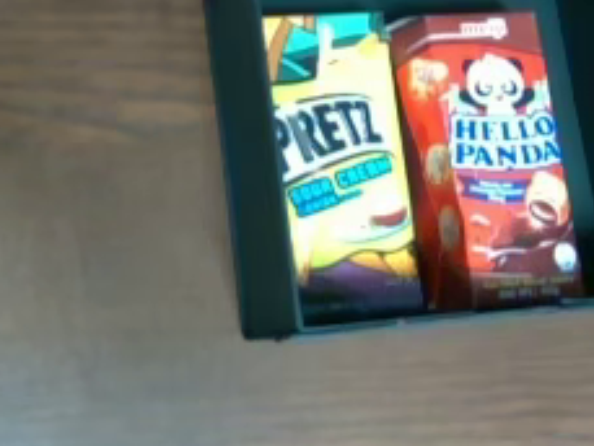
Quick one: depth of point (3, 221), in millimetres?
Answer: Somewhere near 396 millimetres.
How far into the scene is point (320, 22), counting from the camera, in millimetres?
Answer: It's about 427 millimetres away.
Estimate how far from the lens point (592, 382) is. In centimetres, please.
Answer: The camera is 47.2 centimetres from point (592, 382).
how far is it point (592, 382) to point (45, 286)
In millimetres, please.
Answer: Looks like 284 millimetres.
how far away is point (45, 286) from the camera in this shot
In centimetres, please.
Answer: The camera is 39.7 centimetres from point (45, 286).
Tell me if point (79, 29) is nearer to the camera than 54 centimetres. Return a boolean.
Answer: True
